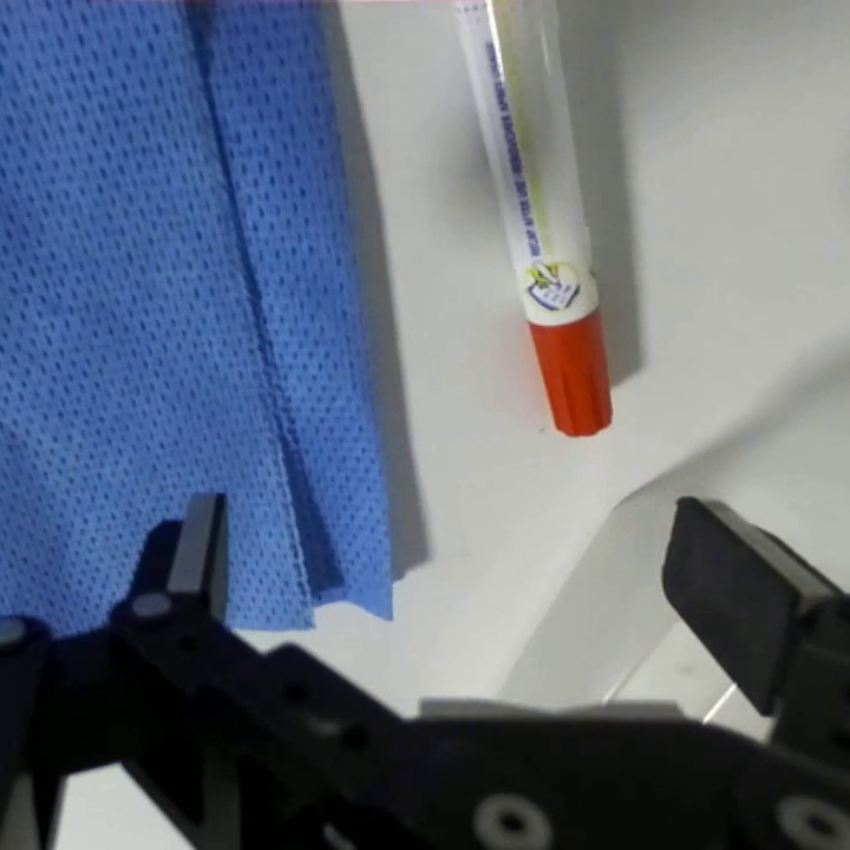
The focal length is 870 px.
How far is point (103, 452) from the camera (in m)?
0.226
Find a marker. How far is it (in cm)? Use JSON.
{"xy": [514, 57], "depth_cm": 17.5}
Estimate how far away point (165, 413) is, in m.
0.222
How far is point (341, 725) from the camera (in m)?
0.087
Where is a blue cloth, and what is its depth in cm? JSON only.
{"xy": [26, 178], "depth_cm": 18.7}
